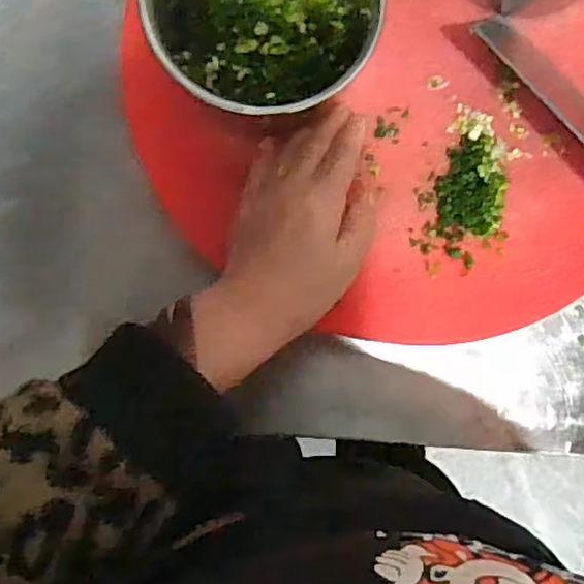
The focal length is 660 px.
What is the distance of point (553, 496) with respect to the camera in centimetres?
124.0

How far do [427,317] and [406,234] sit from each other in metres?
0.059

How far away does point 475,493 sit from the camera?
1.230 m

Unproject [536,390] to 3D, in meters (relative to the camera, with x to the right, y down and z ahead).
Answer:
(0.184, 0.072, 0.487)

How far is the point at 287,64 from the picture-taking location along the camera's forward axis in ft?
1.320

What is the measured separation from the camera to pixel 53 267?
0.512 meters

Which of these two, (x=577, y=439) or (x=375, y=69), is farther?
(x=577, y=439)

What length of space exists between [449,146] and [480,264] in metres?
0.085

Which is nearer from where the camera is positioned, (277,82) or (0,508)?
(0,508)

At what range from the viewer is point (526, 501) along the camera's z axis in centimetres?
121.5

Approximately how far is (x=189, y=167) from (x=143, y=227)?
0.090 metres

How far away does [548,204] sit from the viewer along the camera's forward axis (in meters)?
0.445

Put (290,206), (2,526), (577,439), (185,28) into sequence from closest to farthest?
1. (2,526)
2. (290,206)
3. (185,28)
4. (577,439)

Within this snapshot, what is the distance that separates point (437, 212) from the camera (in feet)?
1.459

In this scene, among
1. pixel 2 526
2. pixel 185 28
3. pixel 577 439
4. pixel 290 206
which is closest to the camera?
pixel 2 526

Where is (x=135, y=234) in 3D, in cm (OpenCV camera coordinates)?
(-11.9, -4.7, 52.0)

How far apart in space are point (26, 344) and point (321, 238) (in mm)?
257

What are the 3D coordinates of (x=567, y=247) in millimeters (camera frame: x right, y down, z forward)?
(196, -32, 447)

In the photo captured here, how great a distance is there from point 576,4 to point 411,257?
220mm

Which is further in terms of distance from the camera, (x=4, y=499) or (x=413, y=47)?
(x=413, y=47)

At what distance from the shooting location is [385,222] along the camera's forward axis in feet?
1.464

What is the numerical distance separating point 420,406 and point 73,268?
280 mm

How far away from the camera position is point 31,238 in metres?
0.506
